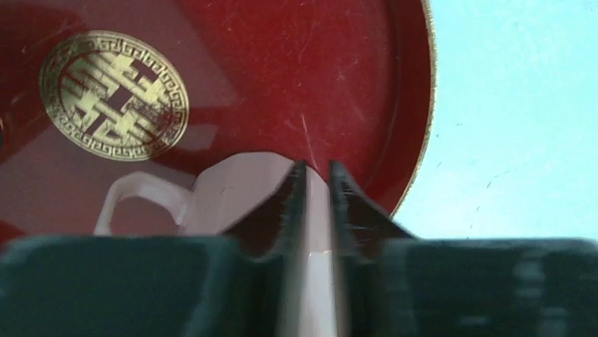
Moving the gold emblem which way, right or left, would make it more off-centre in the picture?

Left

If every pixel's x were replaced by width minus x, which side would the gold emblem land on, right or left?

Right

